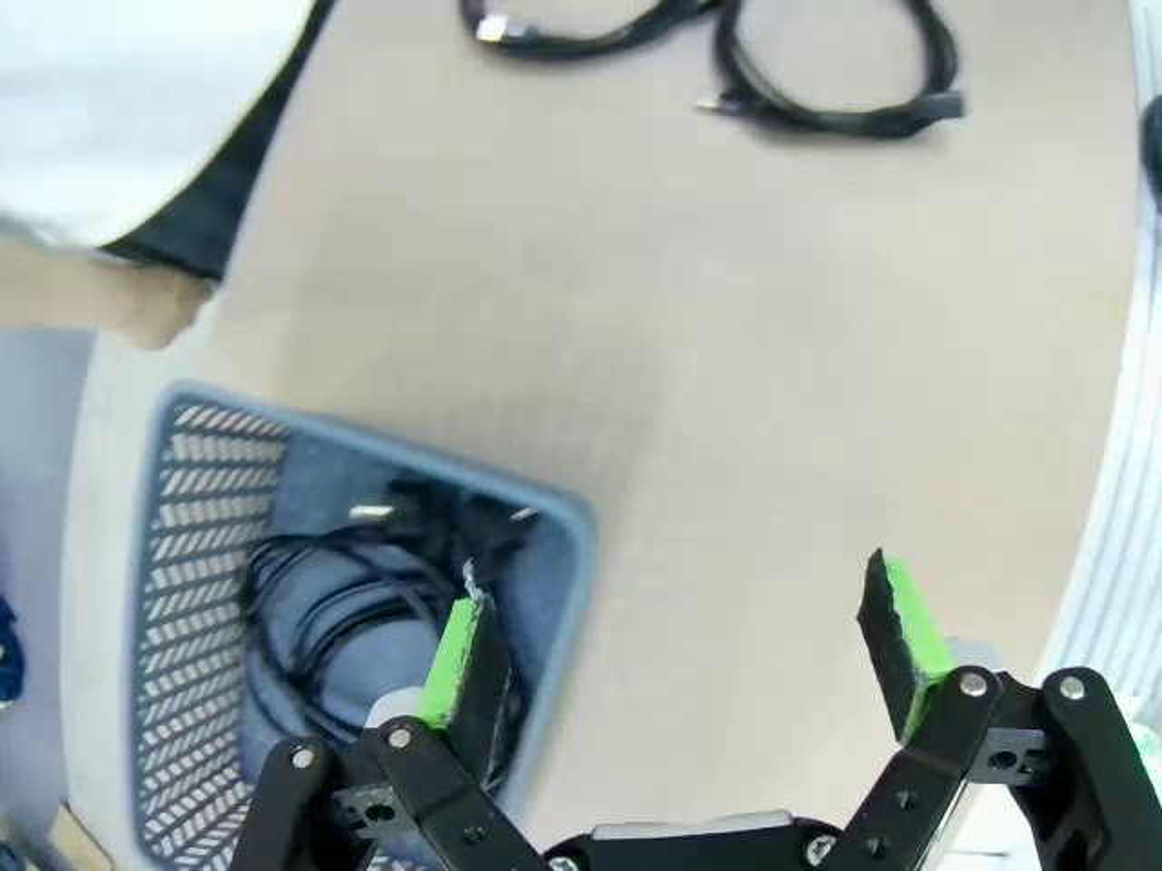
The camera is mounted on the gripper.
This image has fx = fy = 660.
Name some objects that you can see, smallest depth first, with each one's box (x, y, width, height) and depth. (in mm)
blue plastic basket: [131, 383, 463, 486]; 336 mm
black cable: [704, 0, 260, 140]; 344 mm
black cable: [459, 0, 262, 62]; 355 mm
black cable: [240, 483, 296, 265]; 372 mm

